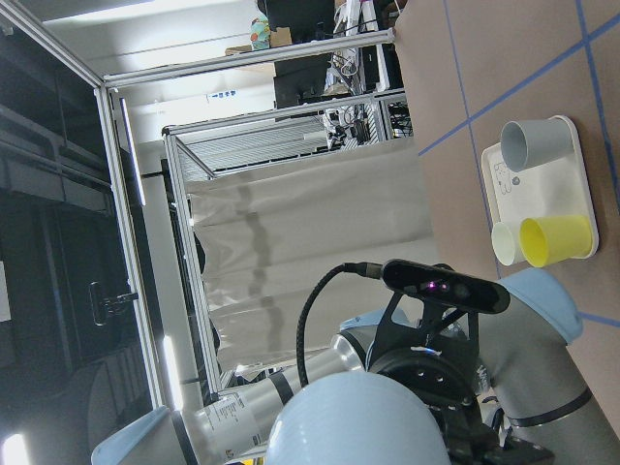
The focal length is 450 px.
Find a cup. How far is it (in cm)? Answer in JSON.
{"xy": [533, 142], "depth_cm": 63.7}
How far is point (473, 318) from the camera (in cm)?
32.8
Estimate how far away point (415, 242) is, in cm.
195.0
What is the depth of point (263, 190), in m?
1.94
